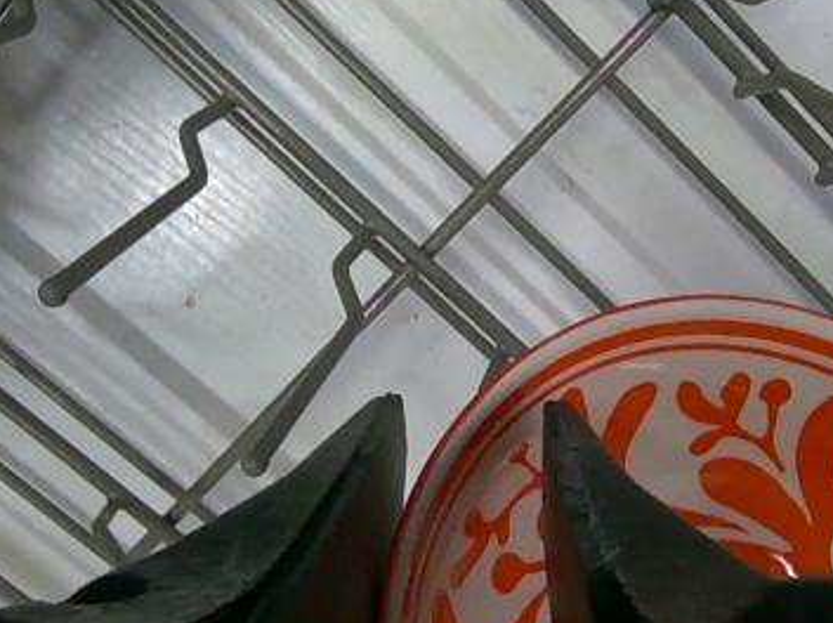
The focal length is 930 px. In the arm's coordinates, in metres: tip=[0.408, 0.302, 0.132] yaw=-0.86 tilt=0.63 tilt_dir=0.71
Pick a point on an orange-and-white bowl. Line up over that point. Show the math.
Orange-and-white bowl: pixel (765, 522)
Where the gripper would land: (468, 420)
Offset right in the image: about 0.050 m
Offset up in the image: about -0.018 m
Image right, in the arm's axes = (cos(yaw), sin(yaw)) = (cos(-0.86), sin(-0.86)) = (0.652, -0.758)
Image up, in the arm's axes = (-sin(yaw), cos(yaw)) = (0.758, 0.652)
Move = offset right * image right + offset up * image up = 0.050 * (0.652, -0.758) + (-0.018) * (0.758, 0.652) = (0.019, -0.050) m
Goal = tip + move = (0.408, 0.302) + (0.019, -0.050) = (0.427, 0.252) m
Length of the move = sqrt(0.019^2 + (-0.050)^2) = 0.053 m
Lined up already (within 0.02 m)? 0.053 >= 0.02, so no
